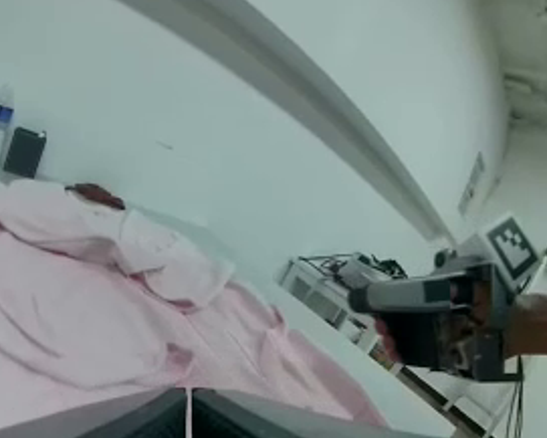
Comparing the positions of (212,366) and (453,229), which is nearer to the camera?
(212,366)

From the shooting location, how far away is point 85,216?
571mm

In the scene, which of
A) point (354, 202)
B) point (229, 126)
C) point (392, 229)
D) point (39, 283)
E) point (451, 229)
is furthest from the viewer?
point (451, 229)

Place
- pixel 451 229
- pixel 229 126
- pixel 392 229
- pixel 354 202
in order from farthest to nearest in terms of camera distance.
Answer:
pixel 451 229 > pixel 392 229 > pixel 354 202 > pixel 229 126

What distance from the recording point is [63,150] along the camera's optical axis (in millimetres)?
738

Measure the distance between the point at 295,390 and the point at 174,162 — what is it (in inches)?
32.87

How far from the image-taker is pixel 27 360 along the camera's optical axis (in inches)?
6.72

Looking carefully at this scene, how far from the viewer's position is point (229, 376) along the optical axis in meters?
0.325

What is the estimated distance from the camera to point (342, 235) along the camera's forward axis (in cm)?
178.1

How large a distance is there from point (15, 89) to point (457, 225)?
3161 millimetres

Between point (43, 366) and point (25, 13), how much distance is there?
0.889 metres

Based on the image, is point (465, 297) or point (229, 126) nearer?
point (465, 297)

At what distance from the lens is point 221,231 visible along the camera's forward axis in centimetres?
122.2

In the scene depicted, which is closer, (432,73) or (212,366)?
(212,366)

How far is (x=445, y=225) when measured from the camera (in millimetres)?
2496

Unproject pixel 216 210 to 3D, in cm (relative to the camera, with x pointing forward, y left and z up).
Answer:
(117.4, 21.6, 3.3)

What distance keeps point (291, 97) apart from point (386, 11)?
1.927 feet

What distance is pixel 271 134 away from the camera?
47.71 inches

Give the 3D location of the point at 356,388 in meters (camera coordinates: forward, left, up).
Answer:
(0.416, -0.131, -0.241)

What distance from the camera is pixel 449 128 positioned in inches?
75.99

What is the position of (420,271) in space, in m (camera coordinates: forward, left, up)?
(2.896, -1.412, -0.471)

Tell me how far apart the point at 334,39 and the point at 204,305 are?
1.047 meters

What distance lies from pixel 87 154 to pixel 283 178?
2.639 ft
